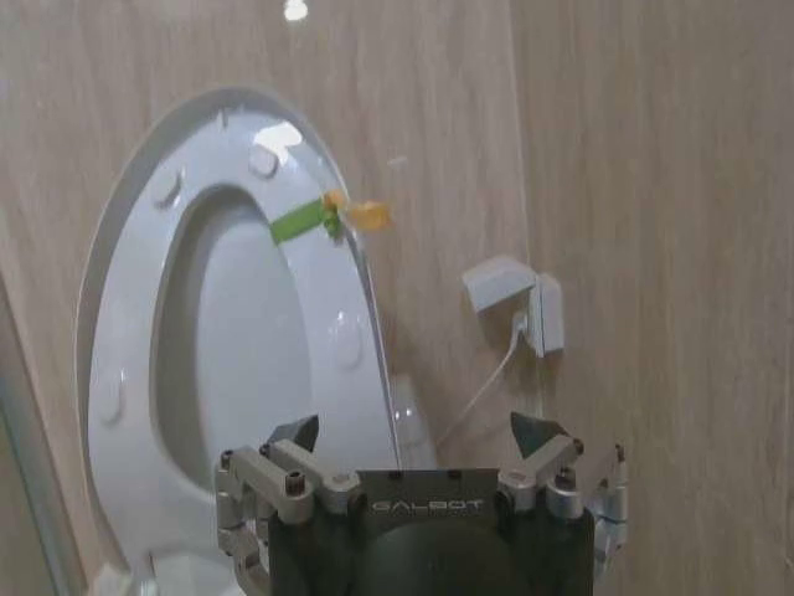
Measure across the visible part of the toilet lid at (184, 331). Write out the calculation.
Real size: about 36.3 cm
Opposite edges: (77, 349), (372, 302)
Size in the image = sqrt((372 - 77)^2 + (349 - 302)^2) = 299 px
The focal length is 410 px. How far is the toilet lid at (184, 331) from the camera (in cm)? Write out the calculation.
Depth = focal length * real size / size in the image = 410 * 36.3 / 299 = 49.8 cm
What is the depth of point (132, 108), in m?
0.794
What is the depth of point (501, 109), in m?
0.790
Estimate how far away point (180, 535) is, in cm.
52.3
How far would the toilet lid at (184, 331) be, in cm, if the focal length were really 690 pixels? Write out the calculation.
Depth = focal length * real size / size in the image = 690 * 36.3 / 299 = 83.8 cm
